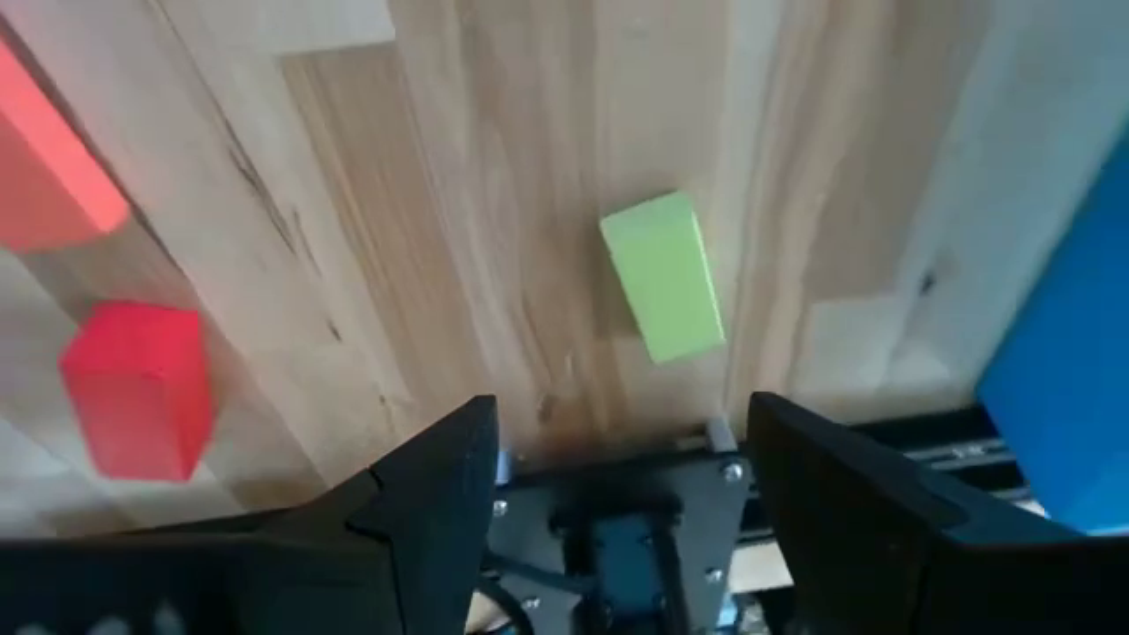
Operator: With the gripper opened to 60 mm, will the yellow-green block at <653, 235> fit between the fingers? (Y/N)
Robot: Y
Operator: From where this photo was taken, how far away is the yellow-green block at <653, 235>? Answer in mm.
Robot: 191 mm
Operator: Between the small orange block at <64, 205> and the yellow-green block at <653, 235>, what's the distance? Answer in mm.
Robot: 169 mm
